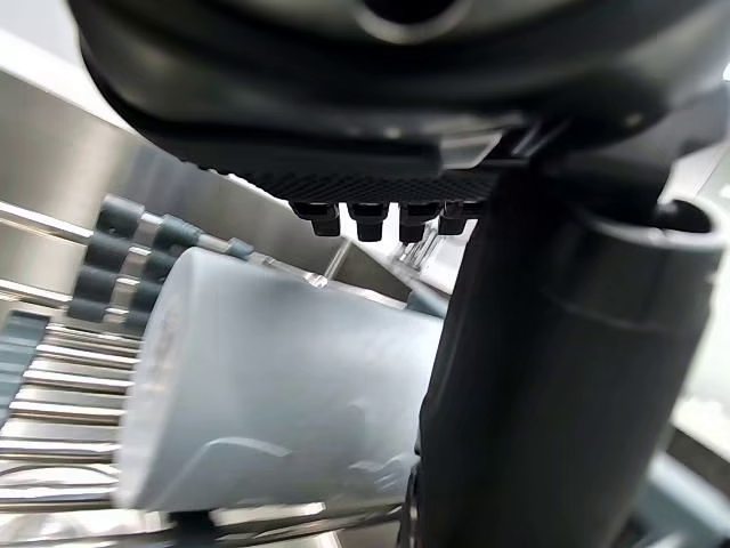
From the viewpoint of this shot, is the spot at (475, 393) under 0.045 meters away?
no

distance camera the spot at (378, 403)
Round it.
0.14 meters

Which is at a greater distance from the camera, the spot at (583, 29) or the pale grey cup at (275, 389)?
the pale grey cup at (275, 389)

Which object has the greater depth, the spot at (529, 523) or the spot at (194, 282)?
the spot at (194, 282)

